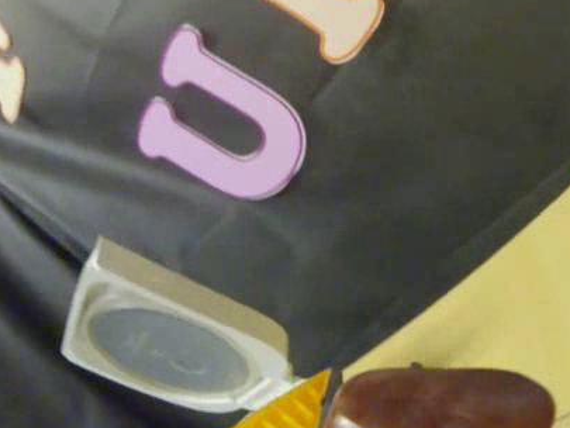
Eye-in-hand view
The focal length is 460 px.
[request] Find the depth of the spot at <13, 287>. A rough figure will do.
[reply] 30 inches from the camera.
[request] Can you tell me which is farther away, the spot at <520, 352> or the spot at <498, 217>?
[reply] The farther one is the spot at <498, 217>.
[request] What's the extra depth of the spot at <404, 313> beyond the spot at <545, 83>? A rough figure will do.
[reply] The spot at <404, 313> sits 11 inches further back.
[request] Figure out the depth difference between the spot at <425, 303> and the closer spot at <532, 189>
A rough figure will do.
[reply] by 6 inches
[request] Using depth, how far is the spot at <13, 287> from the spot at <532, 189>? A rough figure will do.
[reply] roughly 38 inches
